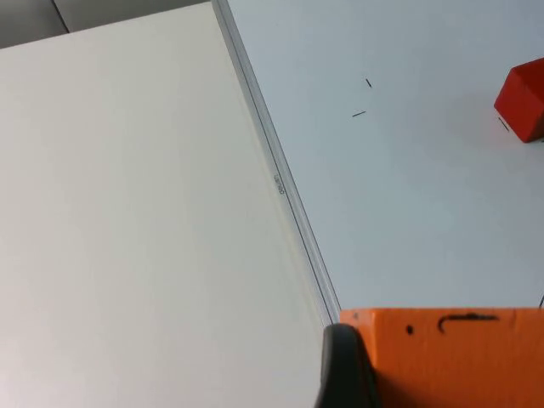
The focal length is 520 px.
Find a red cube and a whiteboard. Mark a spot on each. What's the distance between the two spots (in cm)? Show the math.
Red cube: at (520, 99), depth ≈ 46.3 cm
Whiteboard: at (422, 195), depth ≈ 46.1 cm
Gap across the image ≈ 12.1 cm
Depth gap = 46.3 − 46.1 = 0.2 cm
Distance = √(gap across the image² + depth gap²) = √(12.1² + 0.2²) = 12.1 cm
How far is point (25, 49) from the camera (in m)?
0.606
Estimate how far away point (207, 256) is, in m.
0.453
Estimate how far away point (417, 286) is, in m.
0.419
